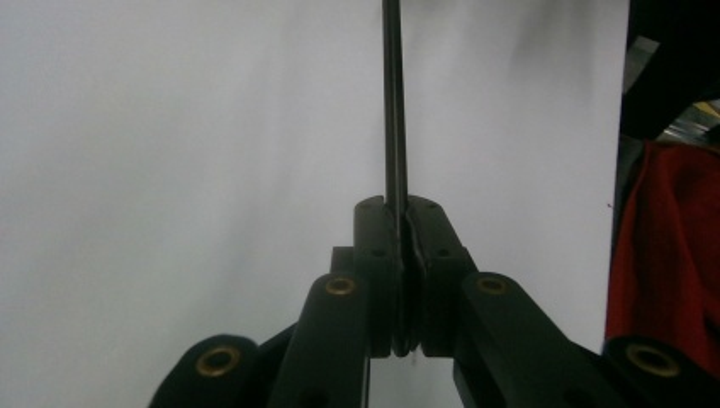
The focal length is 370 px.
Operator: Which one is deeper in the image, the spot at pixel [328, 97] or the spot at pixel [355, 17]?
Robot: the spot at pixel [355, 17]
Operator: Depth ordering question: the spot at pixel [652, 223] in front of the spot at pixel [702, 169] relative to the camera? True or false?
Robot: true
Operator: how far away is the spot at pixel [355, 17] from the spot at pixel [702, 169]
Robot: around 29.7 centimetres
